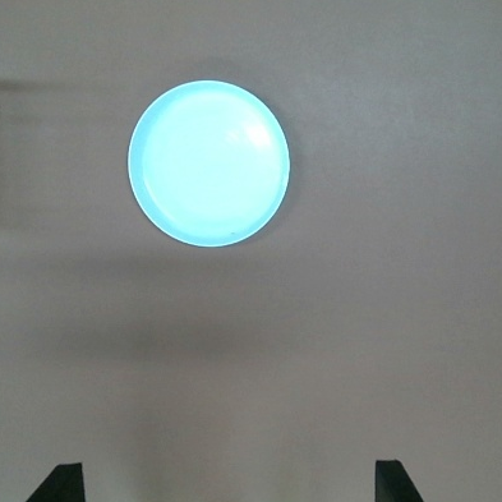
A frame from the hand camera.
For the plate at (210, 160), the width is 18.2 cm.
The camera is separated from the plate at (210, 160) by 57.1 cm.
